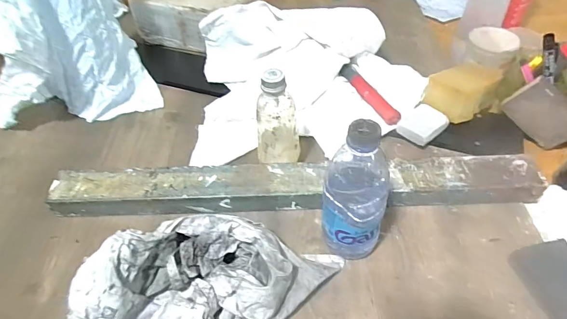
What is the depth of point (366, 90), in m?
0.62
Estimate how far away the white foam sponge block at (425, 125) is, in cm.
58.9
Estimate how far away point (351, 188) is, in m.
0.38
